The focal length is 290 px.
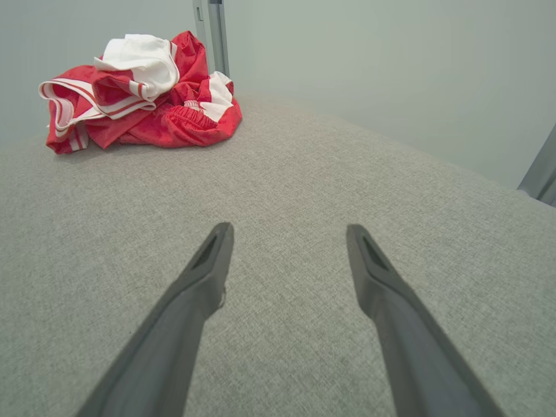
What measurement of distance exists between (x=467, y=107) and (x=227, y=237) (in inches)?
23.53

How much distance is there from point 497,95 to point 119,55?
0.580m

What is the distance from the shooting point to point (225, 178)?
27.4 centimetres

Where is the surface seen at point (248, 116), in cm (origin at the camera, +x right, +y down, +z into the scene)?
(-4.2, -13.1, 40.6)

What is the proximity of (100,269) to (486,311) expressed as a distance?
0.247m

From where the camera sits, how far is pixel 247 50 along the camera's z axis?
2.989 ft

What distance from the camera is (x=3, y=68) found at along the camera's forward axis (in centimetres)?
63.6

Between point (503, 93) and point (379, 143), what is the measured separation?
1.020 feet

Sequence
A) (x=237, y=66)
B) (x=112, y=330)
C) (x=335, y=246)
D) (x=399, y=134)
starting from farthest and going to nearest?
1. (x=237, y=66)
2. (x=399, y=134)
3. (x=335, y=246)
4. (x=112, y=330)

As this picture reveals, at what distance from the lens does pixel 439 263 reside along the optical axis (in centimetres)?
19.0

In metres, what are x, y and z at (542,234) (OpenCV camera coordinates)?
(0.206, 0.021, 0.215)

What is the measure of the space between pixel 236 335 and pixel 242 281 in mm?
34

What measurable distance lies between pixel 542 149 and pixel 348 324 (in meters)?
0.535

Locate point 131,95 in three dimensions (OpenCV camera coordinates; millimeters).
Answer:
(-159, -123, 306)

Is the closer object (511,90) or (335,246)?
(335,246)

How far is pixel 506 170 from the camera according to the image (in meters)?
0.516

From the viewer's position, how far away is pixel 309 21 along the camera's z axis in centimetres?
70.0

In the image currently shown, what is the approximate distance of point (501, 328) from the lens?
0.504 feet

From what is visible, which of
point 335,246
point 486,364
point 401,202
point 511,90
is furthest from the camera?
point 511,90

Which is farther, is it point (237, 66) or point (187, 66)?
point (237, 66)

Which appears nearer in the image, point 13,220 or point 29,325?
point 29,325

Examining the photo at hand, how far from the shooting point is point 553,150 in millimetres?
454

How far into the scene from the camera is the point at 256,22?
2.728ft
